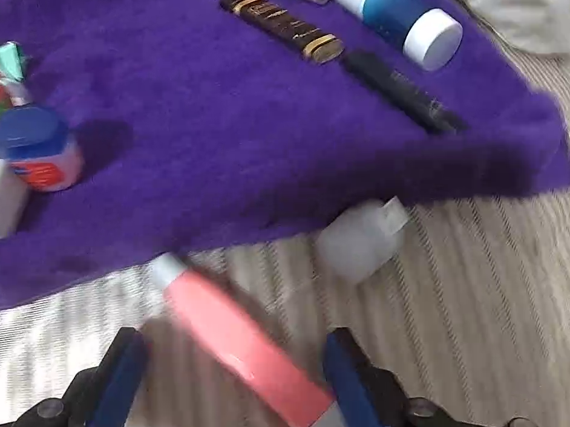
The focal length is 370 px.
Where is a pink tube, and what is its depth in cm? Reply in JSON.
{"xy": [207, 312], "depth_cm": 11.7}
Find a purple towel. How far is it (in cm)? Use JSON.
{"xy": [214, 138], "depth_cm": 15.3}
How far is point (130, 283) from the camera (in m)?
0.132
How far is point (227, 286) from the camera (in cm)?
13.1
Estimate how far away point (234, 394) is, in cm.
11.5
